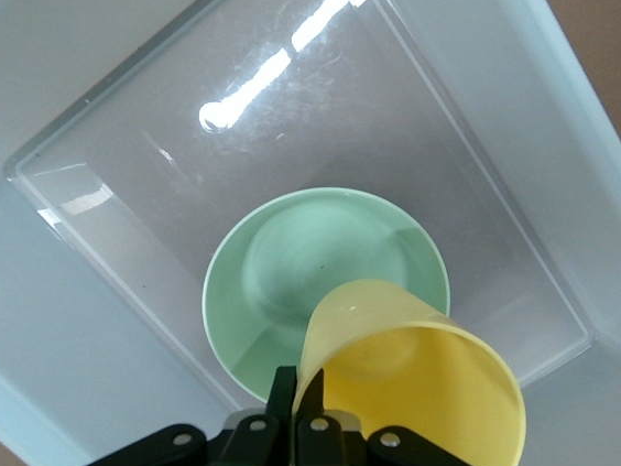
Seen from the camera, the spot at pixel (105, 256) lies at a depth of 0.249 m.
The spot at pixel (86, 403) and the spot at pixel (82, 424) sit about 0.011 m from each other.
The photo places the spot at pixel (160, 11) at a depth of 0.201 m.
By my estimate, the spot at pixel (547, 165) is 0.192 m from the camera.
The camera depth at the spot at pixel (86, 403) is 0.197 m.
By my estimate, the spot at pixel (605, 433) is 0.219 m from the camera.
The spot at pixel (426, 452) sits 0.104 m from the camera.
